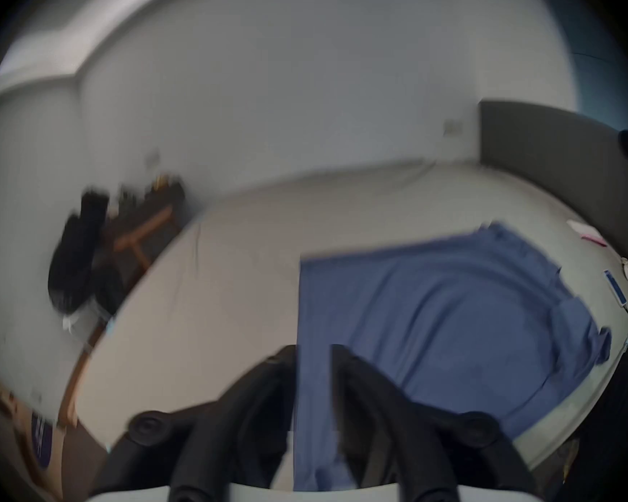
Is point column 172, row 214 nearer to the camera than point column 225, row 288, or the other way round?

Looks like point column 225, row 288.

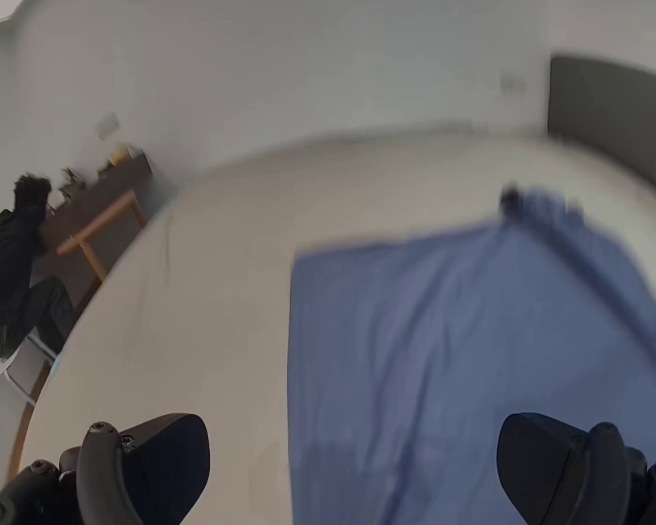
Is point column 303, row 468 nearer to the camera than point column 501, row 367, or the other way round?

Looks like point column 303, row 468.

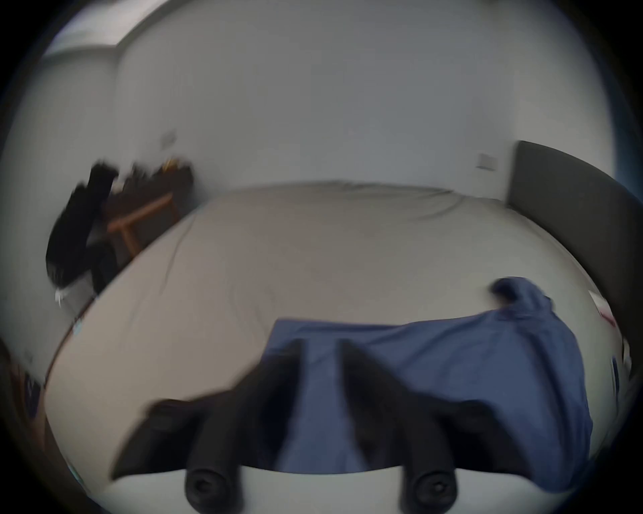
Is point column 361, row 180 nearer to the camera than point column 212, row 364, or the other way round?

Looks like point column 212, row 364.

